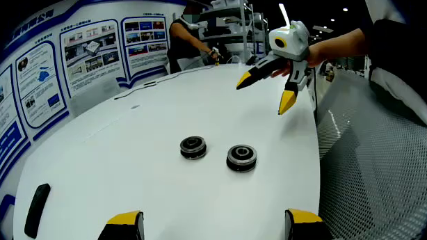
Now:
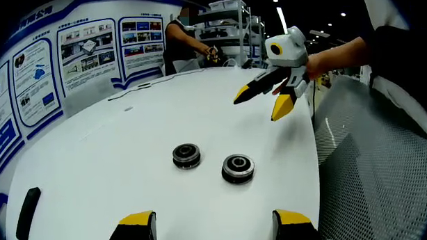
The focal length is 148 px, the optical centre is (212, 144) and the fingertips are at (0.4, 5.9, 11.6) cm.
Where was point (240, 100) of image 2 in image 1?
[242, 86]
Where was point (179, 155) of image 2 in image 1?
[186, 146]
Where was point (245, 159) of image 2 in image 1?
[248, 148]
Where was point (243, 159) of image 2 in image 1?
[246, 149]
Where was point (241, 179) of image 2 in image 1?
[245, 167]
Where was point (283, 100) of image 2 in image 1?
[288, 97]
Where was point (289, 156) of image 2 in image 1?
[291, 146]
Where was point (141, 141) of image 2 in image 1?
[149, 136]
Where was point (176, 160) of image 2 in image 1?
[184, 151]
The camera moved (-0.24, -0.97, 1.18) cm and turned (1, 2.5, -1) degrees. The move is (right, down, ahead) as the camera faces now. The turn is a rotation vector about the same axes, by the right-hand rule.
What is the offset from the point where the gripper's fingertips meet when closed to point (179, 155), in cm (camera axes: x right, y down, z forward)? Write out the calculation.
In image 1: (186, 146)
Lens distortion: small
Without the rotation = (186, 146) rotated by (-1, -2.5, 1) degrees = (179, 148)
Shift in y = 148 - 155 = -7 px, too small to triangulate
Estimated depth ~ 21.3 cm
Right of the camera ~ -4.9 cm
Down from the camera ~ 1.6 cm
From the fingertips = (right, down, depth) - fingertips = (-4.9, 1.6, 21.3) - (0.4, 5.9, 11.6) = (-5.3, -4.3, 9.7) cm
Between the fingers? no
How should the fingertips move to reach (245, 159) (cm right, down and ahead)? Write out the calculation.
In image 1: (248, 148)
Lens distortion: small
Without the rotation = (248, 148) rotated by (-1, -2.5, 1) degrees = (241, 151)
Shift in y = 151 - 159 = -8 px, too small to triangulate
Estimated depth ~ 19.8 cm
Right of the camera ~ 4.6 cm
Down from the camera ~ 2.0 cm
From the fingertips = (right, down, depth) - fingertips = (4.6, 2.0, 19.8) - (0.4, 5.9, 11.6) = (4.2, -3.9, 8.2) cm
Between the fingers? no
